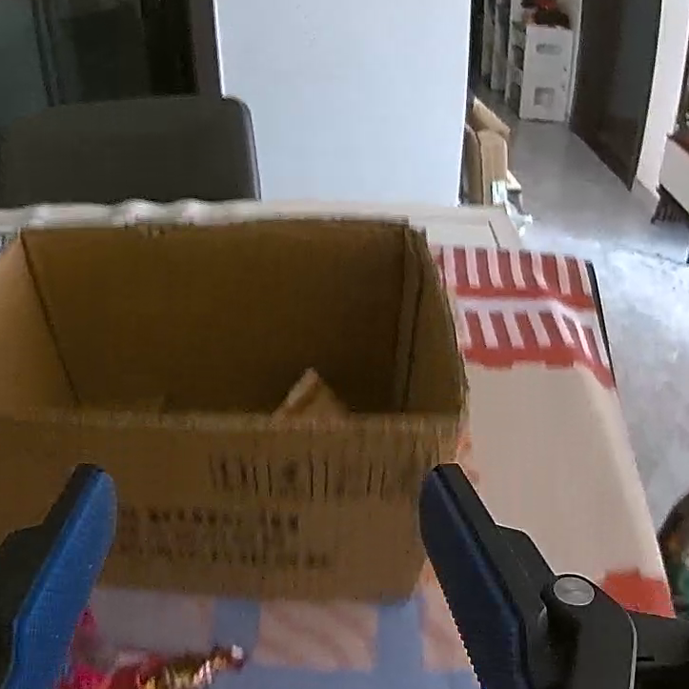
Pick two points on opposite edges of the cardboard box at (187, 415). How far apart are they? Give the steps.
Real size: about 19.6 cm
Opposite edges: (183, 589), (192, 224)
Apparent size = sqrt((192 - 183)^2 + (589 - 224)^2) = 365 px
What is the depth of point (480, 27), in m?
3.628
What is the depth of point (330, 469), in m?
0.208
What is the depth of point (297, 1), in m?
1.204
